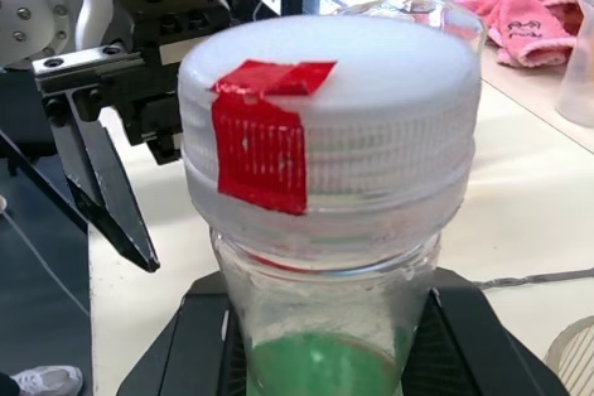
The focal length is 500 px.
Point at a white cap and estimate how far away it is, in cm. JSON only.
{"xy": [389, 119], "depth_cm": 5.5}
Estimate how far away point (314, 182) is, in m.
0.057
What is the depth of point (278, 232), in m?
0.061
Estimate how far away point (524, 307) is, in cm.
27.3
